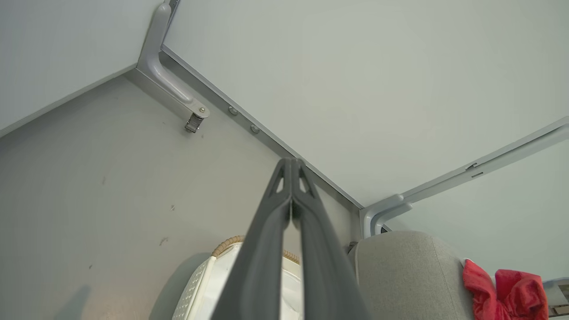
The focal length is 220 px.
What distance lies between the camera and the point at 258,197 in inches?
26.17

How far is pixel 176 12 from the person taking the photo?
0.550m

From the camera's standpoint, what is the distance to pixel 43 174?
36.9 centimetres

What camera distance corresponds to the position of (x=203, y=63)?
0.630 metres

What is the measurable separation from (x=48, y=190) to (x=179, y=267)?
276mm

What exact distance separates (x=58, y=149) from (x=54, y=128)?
49 mm

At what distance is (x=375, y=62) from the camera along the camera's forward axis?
21.41 inches

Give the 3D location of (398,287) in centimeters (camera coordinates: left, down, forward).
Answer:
(-27.1, 31.9, 50.0)

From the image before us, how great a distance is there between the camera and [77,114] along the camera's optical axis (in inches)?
17.80

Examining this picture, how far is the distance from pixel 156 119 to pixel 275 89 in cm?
33.9

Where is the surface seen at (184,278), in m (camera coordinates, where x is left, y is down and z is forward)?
(0.205, 0.257, 0.436)

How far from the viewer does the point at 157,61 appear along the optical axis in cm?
52.6

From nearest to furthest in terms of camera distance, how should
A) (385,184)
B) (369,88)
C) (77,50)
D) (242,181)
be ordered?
(77,50) < (369,88) < (242,181) < (385,184)

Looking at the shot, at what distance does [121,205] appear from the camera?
0.428 m

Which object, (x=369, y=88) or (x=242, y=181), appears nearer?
(x=369, y=88)

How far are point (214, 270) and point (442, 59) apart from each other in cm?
68.5

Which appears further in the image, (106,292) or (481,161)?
(481,161)

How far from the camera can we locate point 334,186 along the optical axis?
0.850 metres

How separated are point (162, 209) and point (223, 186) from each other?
167mm

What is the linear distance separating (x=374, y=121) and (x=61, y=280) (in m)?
0.768

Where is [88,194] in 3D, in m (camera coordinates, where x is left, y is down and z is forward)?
(0.375, 0.080, 0.401)

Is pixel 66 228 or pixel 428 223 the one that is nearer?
pixel 66 228

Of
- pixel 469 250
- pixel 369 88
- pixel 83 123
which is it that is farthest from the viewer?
pixel 469 250
